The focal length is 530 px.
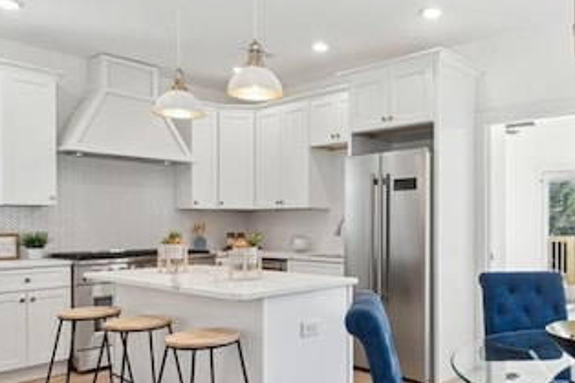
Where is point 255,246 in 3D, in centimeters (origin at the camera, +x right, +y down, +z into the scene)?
(-17, 35, 340)

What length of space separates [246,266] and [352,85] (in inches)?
86.4

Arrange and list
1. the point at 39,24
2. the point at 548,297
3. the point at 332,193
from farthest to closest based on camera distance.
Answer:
1. the point at 332,193
2. the point at 39,24
3. the point at 548,297

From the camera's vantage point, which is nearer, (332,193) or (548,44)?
(548,44)

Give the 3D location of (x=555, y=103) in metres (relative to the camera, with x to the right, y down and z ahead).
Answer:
(2.02, -0.67, 3.74)

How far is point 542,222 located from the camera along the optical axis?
6781 millimetres

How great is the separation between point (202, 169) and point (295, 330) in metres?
3.35

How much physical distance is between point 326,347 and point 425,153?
178cm

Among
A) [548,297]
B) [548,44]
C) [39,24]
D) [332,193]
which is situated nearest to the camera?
[548,297]

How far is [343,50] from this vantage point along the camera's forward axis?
16.0ft

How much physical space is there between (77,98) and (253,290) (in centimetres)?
355

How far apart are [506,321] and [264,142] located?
12.7 ft

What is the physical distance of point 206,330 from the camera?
2779mm

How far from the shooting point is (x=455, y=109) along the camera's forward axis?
4.09m

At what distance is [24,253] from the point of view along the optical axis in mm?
4964

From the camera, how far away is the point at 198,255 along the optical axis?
5.56 m

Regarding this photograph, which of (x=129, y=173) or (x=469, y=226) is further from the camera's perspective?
(x=129, y=173)

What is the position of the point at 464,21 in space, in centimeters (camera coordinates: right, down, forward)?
(135, -129, 394)

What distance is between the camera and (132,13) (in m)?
4.33

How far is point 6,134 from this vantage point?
4864 mm

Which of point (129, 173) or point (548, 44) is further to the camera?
point (129, 173)

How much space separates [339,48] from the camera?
190 inches

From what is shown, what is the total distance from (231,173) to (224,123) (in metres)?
0.53
